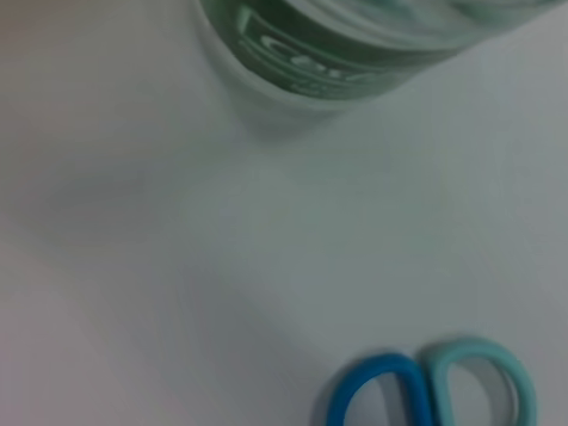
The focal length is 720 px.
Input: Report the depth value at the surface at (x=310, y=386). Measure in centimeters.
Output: Approximately 18.3 cm
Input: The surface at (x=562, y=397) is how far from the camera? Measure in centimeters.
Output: Approximately 19.1 cm
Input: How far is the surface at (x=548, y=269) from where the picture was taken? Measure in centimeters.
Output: Approximately 19.0 cm
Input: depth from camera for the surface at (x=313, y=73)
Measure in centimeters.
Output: Approximately 12.8 cm
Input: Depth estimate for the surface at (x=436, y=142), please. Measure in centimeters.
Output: Approximately 18.6 cm
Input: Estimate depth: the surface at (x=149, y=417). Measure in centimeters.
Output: Approximately 17.8 cm
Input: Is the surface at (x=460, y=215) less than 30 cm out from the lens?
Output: Yes
